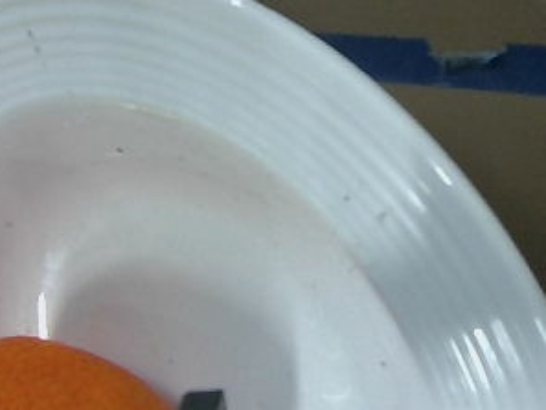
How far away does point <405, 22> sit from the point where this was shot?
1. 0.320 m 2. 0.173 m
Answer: 2. 0.173 m
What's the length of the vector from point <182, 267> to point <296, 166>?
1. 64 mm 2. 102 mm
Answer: 1. 64 mm
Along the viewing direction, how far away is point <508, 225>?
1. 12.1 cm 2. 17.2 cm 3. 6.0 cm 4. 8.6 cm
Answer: 2. 17.2 cm
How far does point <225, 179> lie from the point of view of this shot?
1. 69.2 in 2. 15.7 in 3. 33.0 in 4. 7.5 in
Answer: 4. 7.5 in
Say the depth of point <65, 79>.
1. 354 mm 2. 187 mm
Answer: 2. 187 mm
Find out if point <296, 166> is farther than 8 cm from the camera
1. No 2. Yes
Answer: 2. Yes
